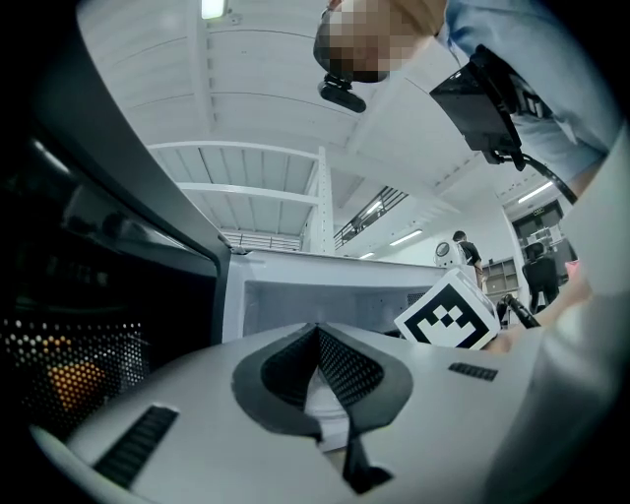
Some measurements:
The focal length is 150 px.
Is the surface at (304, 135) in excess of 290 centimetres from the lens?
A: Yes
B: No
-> B
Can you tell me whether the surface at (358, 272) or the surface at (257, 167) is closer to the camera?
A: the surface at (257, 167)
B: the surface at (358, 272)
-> B
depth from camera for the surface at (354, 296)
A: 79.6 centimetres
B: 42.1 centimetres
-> B
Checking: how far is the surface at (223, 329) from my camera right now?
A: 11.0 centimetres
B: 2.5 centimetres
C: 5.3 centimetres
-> A
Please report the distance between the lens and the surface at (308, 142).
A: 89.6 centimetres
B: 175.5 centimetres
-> B
